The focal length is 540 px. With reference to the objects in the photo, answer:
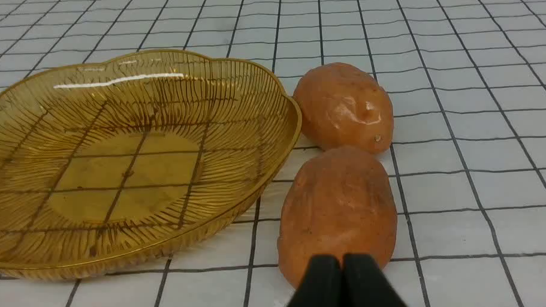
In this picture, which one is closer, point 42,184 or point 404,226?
point 404,226

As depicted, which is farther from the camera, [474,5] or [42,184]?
[474,5]

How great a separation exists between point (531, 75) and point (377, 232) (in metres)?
0.294

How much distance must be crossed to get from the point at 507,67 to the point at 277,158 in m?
0.264

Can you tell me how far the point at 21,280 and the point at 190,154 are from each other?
0.140 metres

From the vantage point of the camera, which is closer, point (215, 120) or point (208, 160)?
point (208, 160)

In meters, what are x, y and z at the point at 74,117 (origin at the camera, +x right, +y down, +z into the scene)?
(-0.160, -0.029, 0.460)

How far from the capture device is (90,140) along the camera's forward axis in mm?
444

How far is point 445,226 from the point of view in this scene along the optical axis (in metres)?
0.327

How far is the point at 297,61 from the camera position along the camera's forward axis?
536 millimetres

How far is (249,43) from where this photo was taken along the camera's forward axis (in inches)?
22.92

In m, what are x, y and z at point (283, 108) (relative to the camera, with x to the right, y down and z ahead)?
(0.008, -0.033, 0.397)

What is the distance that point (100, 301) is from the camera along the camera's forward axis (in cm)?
30.8

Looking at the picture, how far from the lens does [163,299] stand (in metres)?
0.304

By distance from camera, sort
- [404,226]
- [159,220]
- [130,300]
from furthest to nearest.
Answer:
[159,220], [404,226], [130,300]

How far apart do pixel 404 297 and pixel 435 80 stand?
0.253 metres

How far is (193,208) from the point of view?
362 mm

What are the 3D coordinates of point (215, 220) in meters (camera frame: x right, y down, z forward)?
(-0.031, 0.037, 0.303)

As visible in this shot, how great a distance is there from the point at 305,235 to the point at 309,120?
14.1 centimetres

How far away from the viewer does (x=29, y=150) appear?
1.425ft

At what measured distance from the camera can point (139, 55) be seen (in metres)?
0.470

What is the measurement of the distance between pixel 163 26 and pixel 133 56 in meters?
0.182

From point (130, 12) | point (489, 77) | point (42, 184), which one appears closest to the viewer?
point (42, 184)
